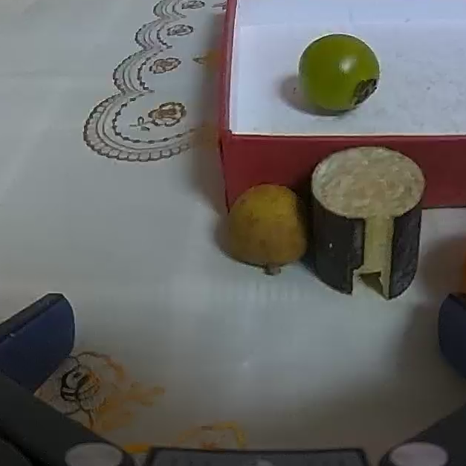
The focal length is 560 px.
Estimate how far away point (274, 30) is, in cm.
33.2
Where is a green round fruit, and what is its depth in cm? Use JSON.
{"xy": [337, 67], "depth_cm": 23.5}
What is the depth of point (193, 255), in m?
0.186
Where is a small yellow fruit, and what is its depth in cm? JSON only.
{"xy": [266, 221], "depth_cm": 17.1}
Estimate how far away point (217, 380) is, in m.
0.144
